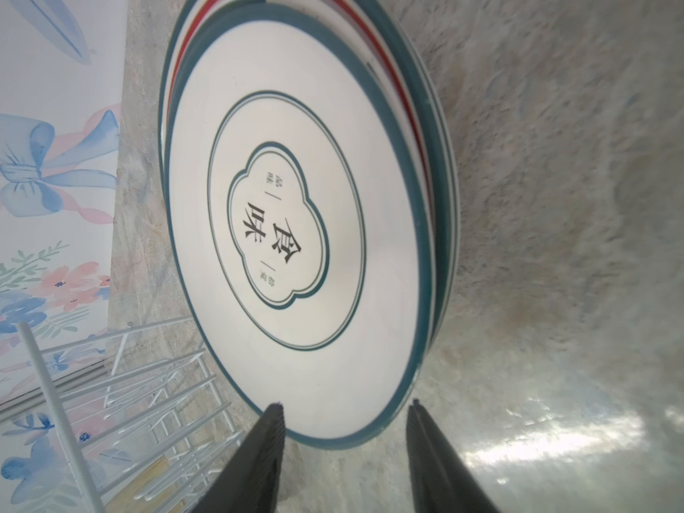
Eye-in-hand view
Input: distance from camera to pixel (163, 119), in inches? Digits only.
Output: 6.6
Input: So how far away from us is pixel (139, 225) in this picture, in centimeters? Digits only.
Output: 34.0
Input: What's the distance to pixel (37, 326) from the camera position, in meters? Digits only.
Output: 0.540
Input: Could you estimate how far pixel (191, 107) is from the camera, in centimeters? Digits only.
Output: 14.7
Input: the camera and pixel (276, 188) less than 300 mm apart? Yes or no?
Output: yes
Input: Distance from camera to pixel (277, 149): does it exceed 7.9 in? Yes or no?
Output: no
